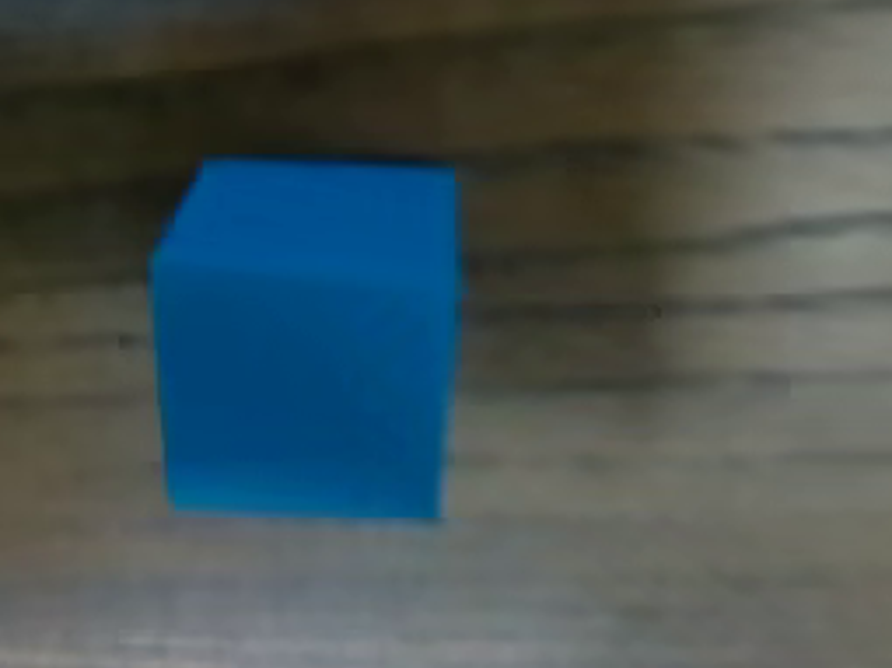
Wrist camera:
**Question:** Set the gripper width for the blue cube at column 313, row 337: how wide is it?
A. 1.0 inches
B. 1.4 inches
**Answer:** A

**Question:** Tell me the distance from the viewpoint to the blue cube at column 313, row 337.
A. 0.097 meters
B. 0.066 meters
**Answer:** A

